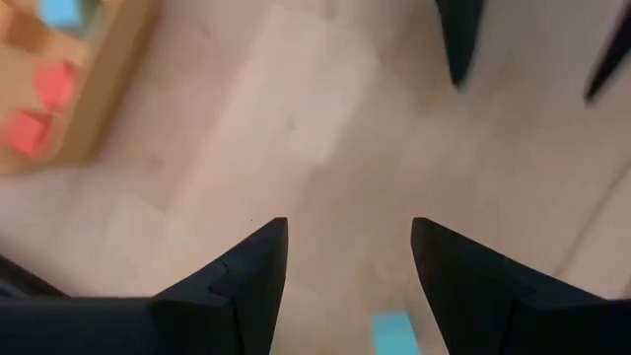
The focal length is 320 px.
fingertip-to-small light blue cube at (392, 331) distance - 149 millimetres.
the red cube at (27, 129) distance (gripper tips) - 272 millimetres.
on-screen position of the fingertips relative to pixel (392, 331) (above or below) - Above.
